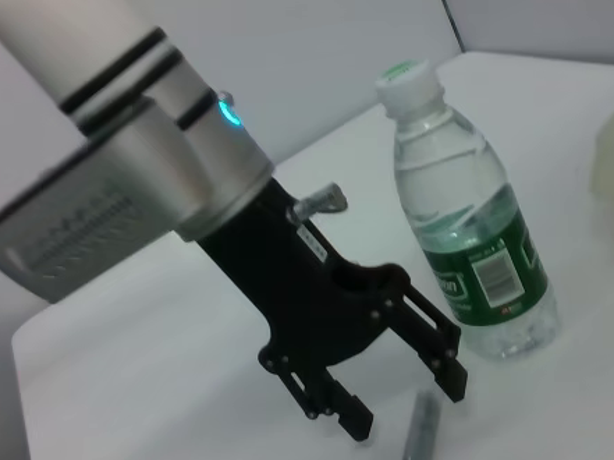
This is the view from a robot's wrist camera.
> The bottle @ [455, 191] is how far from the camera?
44.1 centimeters
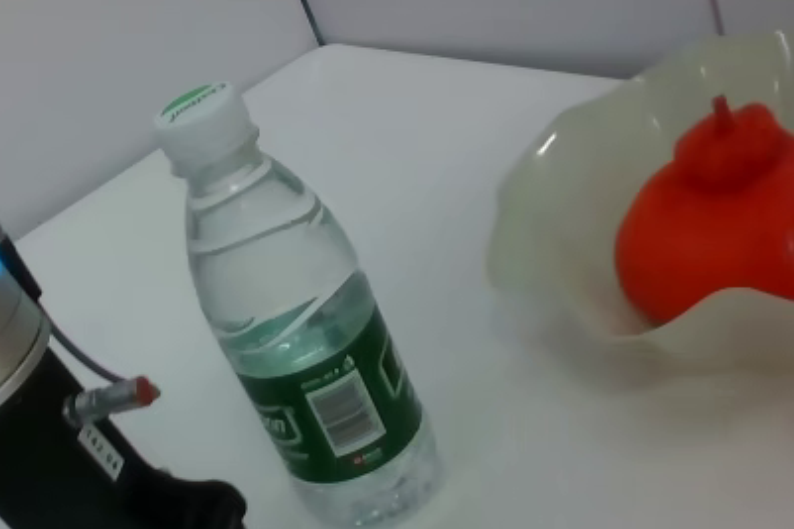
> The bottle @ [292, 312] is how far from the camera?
41.9 centimeters
